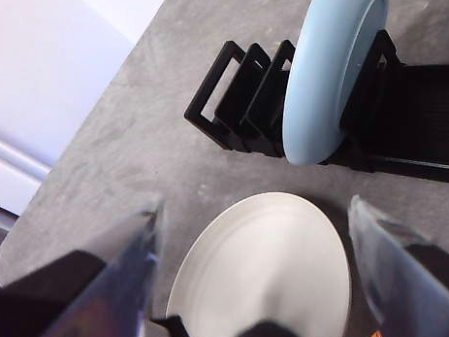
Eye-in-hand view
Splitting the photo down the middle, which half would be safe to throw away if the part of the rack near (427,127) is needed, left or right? left
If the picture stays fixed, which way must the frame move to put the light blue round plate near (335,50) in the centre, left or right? right
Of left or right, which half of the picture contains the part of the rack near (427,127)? right
